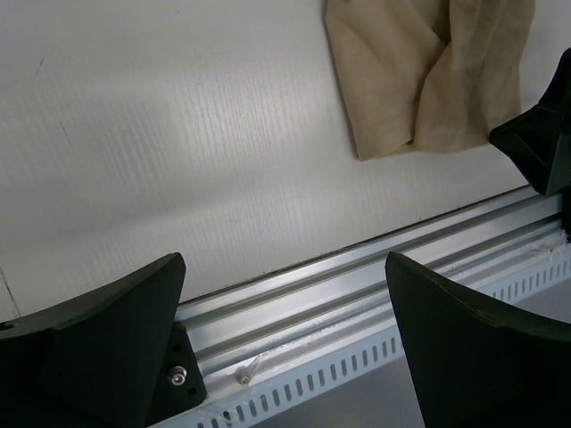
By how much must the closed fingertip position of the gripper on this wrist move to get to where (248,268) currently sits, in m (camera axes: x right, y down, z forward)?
(-0.028, 0.020, 0.117)

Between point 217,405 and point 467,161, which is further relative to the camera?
point 467,161

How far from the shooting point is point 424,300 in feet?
0.360

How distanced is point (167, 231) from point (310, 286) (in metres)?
0.122

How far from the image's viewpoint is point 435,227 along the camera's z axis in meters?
0.322

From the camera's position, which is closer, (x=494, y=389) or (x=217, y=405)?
(x=494, y=389)

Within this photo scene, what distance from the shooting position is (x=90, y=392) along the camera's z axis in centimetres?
8.1

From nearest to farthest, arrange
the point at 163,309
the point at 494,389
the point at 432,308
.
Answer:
the point at 494,389
the point at 432,308
the point at 163,309

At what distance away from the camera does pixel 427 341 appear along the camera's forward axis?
10.7cm

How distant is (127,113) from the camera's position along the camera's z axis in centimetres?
21.5

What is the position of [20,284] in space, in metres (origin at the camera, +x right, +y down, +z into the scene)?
(-0.168, 0.041, 0.217)

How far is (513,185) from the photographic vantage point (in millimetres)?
347

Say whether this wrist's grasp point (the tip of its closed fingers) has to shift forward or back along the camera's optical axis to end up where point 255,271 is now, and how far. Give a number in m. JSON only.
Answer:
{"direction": "forward", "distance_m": 0.120}

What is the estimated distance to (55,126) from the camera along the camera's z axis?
0.204 metres

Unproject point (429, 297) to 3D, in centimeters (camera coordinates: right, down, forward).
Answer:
(4.3, 2.3, 10.5)

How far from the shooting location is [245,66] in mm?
233

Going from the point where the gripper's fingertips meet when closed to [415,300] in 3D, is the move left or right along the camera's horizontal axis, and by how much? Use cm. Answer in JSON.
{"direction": "right", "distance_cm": 4.4}

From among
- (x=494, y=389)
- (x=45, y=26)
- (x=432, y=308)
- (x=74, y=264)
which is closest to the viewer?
(x=494, y=389)

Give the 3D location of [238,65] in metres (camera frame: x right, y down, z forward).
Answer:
(-0.033, -0.102, 0.231)

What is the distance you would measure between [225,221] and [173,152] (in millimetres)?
59

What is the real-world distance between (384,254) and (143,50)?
23.9 centimetres

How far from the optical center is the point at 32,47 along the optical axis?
19.2 centimetres

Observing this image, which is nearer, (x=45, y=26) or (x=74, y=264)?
(x=45, y=26)

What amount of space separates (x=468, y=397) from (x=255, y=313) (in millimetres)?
206

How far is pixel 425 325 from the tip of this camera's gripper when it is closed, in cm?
6.2

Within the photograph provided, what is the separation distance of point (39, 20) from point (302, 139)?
170 mm

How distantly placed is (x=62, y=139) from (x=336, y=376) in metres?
0.283
